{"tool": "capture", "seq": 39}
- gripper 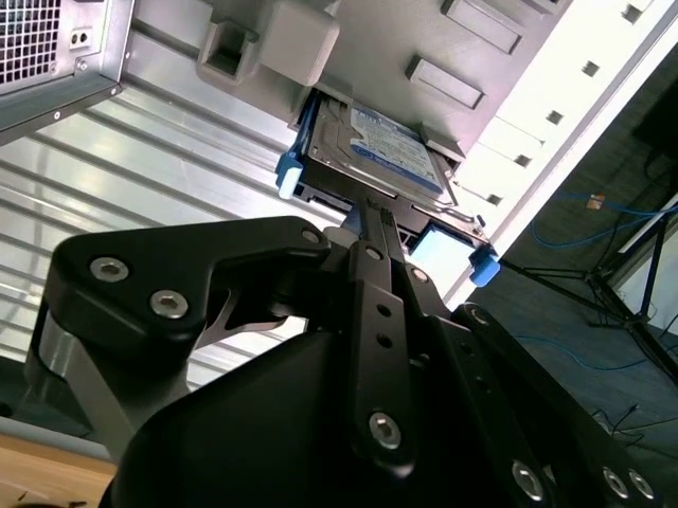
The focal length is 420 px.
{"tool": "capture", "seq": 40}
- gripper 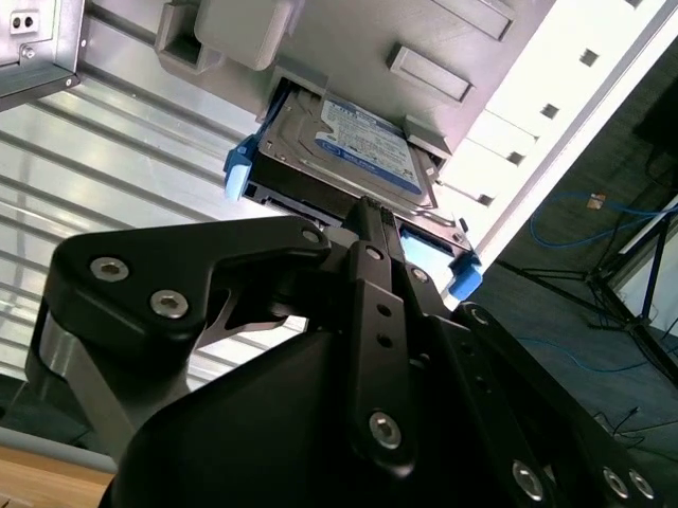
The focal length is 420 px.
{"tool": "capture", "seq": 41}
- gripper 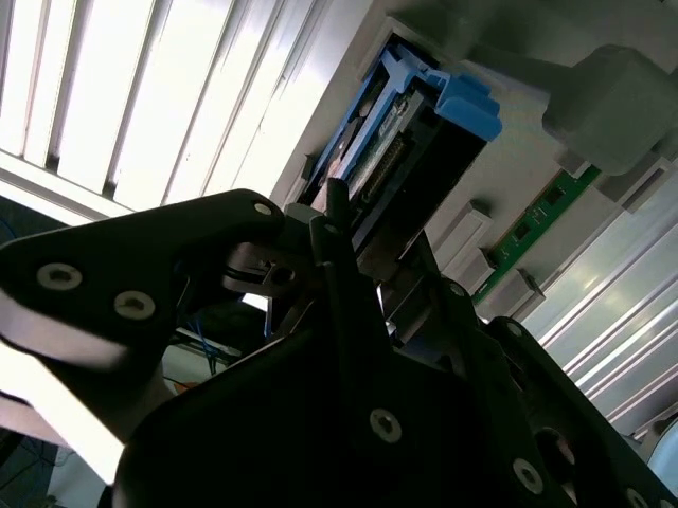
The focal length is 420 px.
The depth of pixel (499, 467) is 6.7 cm.
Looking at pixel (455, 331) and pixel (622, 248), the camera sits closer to pixel (455, 331).
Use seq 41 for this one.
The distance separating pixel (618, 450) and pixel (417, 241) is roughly 7.8 cm.
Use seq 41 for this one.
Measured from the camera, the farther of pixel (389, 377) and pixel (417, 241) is pixel (417, 241).
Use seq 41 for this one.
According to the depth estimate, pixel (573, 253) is 30.2 cm from the camera.
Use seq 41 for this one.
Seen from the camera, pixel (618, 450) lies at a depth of 9.0 cm.
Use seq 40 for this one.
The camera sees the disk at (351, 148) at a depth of 20.9 cm.
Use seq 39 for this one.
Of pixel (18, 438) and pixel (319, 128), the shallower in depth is pixel (319, 128).
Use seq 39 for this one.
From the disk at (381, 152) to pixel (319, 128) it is 3.9 cm.
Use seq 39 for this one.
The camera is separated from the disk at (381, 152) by 23.6 cm.
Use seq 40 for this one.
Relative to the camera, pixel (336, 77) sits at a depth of 28.6 cm.
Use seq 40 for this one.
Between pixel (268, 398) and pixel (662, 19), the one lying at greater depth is pixel (662, 19).
